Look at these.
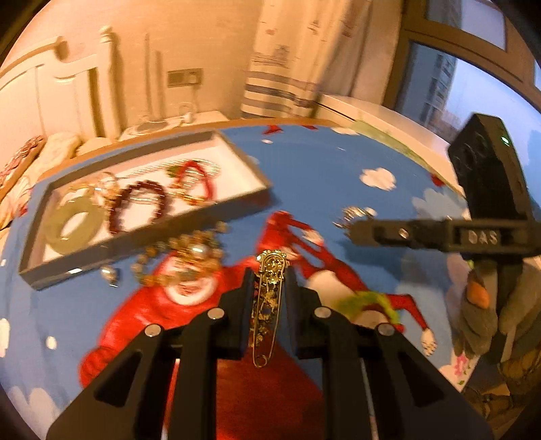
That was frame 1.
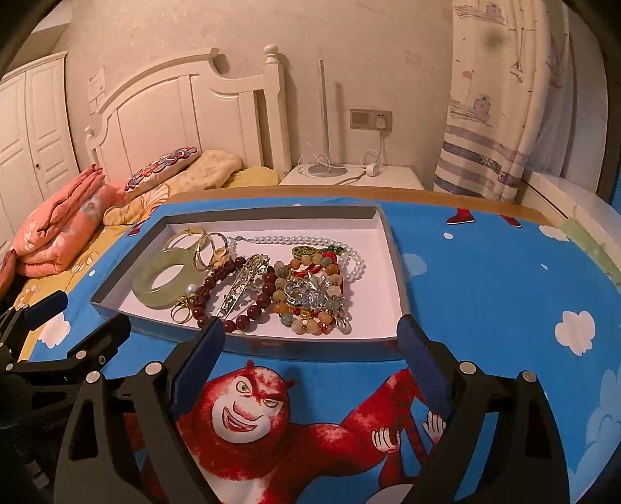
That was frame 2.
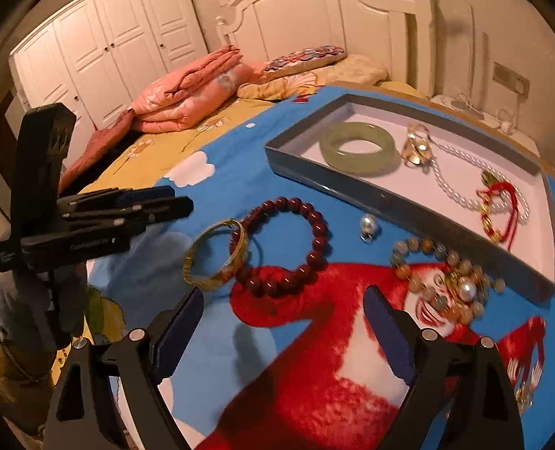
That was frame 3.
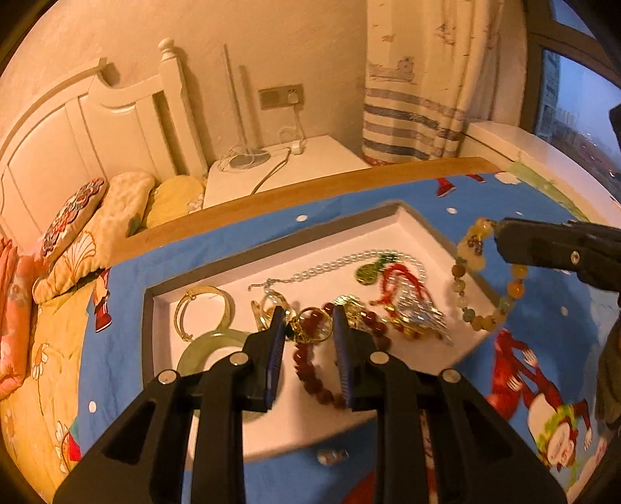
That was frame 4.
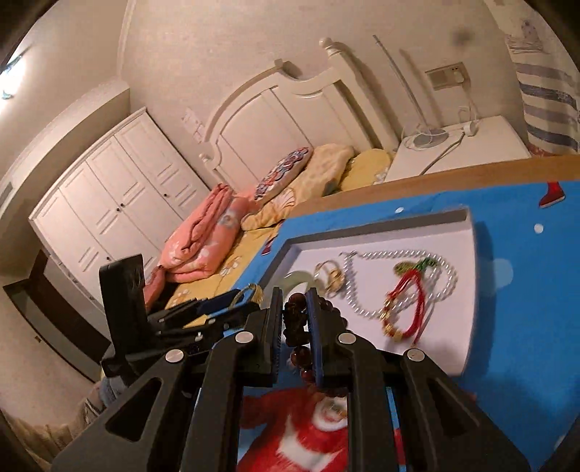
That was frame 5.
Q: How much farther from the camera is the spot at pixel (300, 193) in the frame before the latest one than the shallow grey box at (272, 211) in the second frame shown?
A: 0.063 m
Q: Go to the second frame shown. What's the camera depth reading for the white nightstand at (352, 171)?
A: Approximately 0.900 m
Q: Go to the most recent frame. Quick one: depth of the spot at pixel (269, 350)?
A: Approximately 0.072 m
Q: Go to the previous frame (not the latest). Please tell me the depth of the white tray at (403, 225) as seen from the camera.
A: Approximately 0.261 m
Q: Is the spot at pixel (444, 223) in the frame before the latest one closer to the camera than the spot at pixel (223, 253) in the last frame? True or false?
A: True
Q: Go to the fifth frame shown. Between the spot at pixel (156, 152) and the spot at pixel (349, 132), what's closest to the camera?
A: The spot at pixel (349, 132)
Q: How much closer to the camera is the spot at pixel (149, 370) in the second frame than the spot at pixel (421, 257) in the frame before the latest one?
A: 0.171 m
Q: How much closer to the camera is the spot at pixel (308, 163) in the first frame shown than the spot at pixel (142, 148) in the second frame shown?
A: 0.726 m
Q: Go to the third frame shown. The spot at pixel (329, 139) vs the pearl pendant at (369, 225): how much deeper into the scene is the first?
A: Approximately 0.070 m
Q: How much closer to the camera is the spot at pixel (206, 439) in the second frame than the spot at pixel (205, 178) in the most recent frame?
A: 2.126 m
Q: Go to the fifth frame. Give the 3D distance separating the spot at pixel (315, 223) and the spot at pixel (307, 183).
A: Approximately 0.513 m
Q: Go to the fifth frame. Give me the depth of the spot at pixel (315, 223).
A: Approximately 0.429 m
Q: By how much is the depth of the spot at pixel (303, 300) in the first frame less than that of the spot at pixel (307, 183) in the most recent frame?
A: 0.813 m
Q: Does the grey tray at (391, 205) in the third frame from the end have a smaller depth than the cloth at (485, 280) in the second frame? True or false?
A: True
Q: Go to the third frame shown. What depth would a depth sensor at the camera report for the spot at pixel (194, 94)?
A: Approximately 0.827 m
